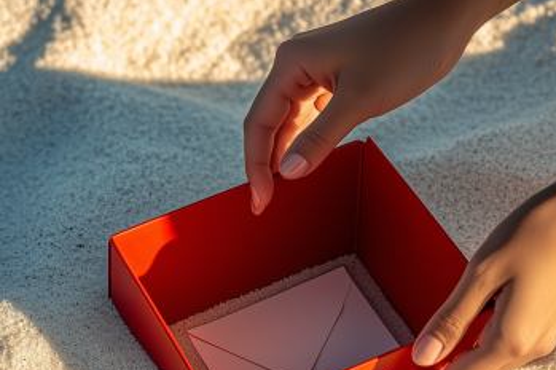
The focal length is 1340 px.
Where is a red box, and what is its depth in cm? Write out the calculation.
Location: (271, 254)
Edges: (131, 327), (446, 238)
Size in pixels = √((446 − 131)² + (327 − 238)²) = 327 px
Actual size ≈ 18.9 cm
Depth = focal length × actual size ÷ size in pixels = 1340 × 18.9 ÷ 327 = 77.4 cm
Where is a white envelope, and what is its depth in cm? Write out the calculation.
Location: (292, 340)
Edges: (207, 367), (375, 313)
Size in pixels = √((375 − 207)² + (367 − 313)²) = 176 px
Actual size ≈ 10.3 cm
Depth = focal length × actual size ÷ size in pixels = 1340 × 10.3 ÷ 176 = 78.4 cm
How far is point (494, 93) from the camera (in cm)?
96.7
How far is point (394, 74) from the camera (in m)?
0.746
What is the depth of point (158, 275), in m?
0.768
